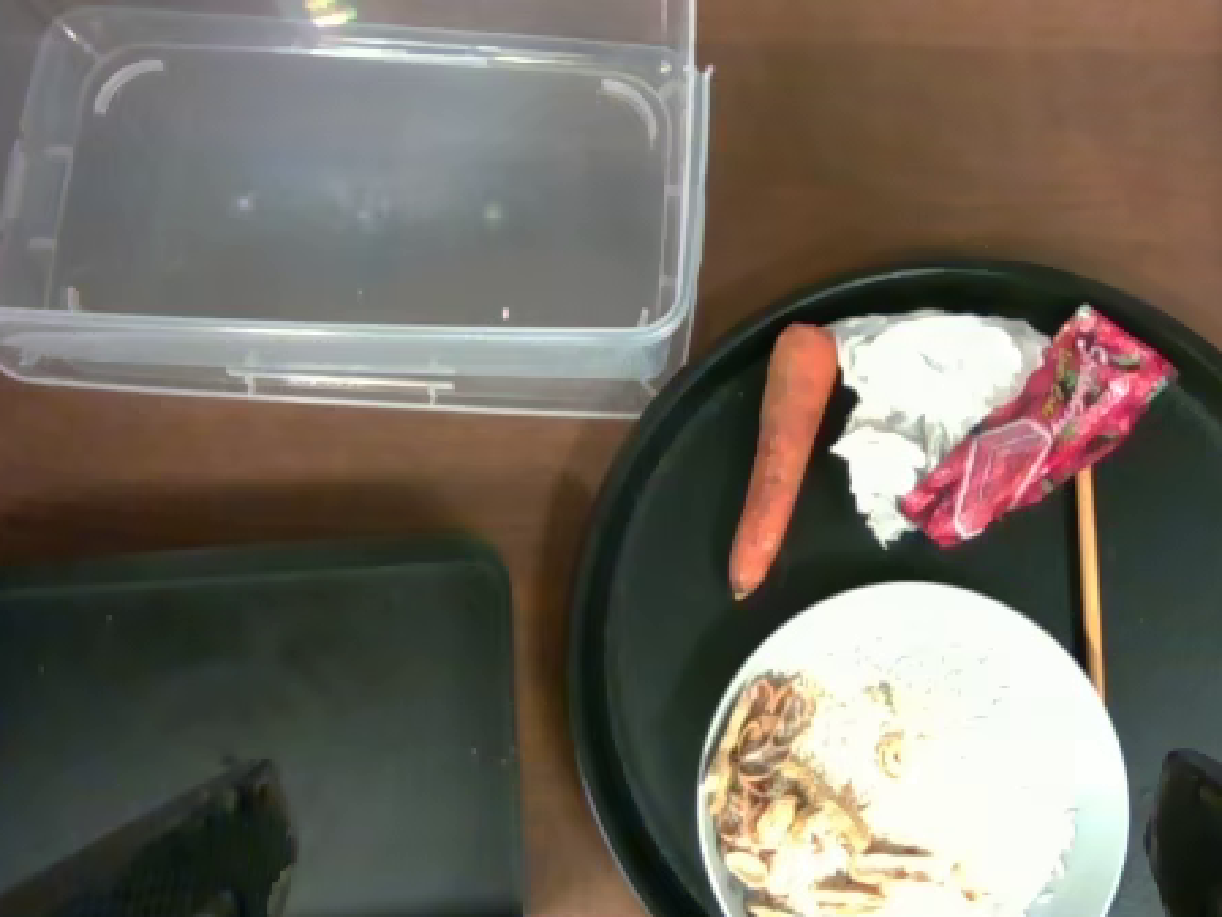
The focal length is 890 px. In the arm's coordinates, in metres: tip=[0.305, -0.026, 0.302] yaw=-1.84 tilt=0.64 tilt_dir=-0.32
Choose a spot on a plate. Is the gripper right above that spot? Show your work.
Plate: pixel (1095, 736)
Where the gripper would land: (699, 688)
Gap right in the picture ≈ 0.175 m
Gap up in the picture ≈ -0.018 m
Picture right, in the arm's axes = (cos(yaw), sin(yaw)) = (cos(-1.84), sin(-1.84)) = (-0.266, -0.964)
Picture up, in the arm's axes = (-sin(yaw), cos(yaw)) = (0.964, -0.266)
Move = gap right × picture right + gap up × picture up = 0.175 × (-0.266, -0.964) + (-0.018) × (0.964, -0.266) = (-0.064, -0.164) m
New position = tip + move = (0.305, -0.026) + (-0.064, -0.164) = (0.241, -0.190) m
Length of the move = √((-0.064)² + (-0.164)²) = 0.176 m
Lined up (within 0.02 m)? 0.176 ≥ 0.02, so no
